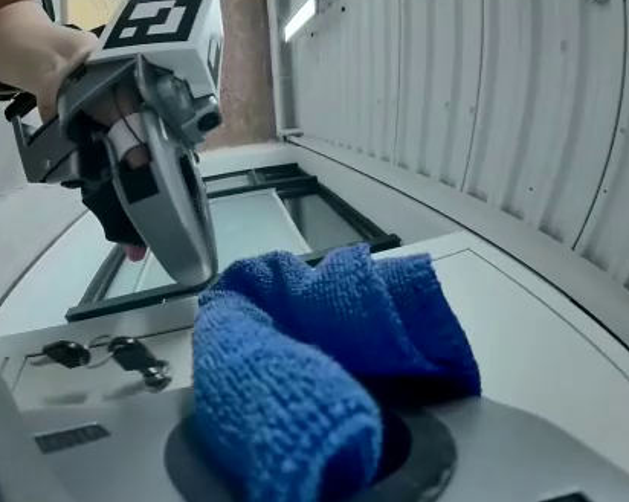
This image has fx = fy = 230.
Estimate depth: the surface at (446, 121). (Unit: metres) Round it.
1.22 metres.
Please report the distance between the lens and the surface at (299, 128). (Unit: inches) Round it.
155 inches.
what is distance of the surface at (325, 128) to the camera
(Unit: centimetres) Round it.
292 centimetres.
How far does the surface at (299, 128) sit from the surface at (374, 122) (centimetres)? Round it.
240 centimetres.
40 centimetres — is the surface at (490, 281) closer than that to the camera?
Yes.
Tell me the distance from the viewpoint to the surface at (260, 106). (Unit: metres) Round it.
3.67 metres.
